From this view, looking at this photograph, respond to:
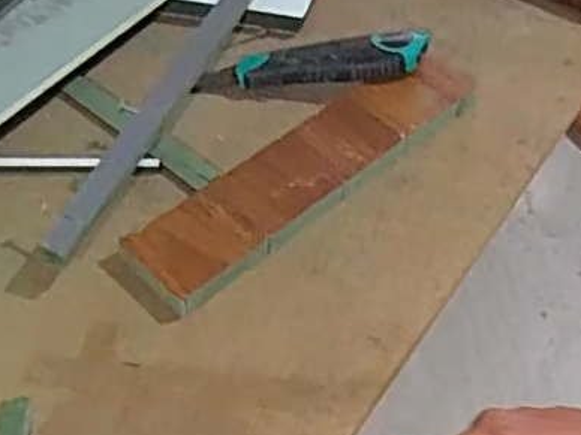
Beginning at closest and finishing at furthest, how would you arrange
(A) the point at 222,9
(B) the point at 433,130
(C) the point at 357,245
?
(C) the point at 357,245, (B) the point at 433,130, (A) the point at 222,9

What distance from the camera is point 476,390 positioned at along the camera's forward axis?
1078mm

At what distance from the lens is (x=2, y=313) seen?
1.683 feet

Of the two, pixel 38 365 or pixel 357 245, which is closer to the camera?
pixel 38 365

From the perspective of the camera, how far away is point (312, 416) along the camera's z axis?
47.5cm

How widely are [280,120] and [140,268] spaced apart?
0.16 m

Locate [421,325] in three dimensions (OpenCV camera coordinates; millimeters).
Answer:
(77, 63, 511)

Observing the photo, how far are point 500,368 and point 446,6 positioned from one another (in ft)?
1.84

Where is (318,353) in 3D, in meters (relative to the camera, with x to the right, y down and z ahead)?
(0.016, 0.078, 0.499)

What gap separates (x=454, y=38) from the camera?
667mm

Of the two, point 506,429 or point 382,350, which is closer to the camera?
point 506,429

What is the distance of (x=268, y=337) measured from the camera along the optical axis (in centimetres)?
50.8

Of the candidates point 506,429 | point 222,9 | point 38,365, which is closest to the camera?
point 506,429

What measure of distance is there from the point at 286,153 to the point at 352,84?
0.08 meters

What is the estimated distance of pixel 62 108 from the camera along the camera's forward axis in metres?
0.61

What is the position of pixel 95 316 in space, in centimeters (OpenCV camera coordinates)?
(-11.2, 5.7, 50.9)

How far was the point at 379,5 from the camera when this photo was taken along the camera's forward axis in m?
0.69

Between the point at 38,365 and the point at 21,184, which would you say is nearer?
the point at 38,365

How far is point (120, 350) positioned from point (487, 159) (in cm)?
27.6

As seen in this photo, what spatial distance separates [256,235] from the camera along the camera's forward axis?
1.740ft

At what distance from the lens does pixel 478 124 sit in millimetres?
611

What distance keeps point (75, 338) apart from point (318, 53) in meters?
0.25

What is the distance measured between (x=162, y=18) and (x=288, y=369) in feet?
0.98
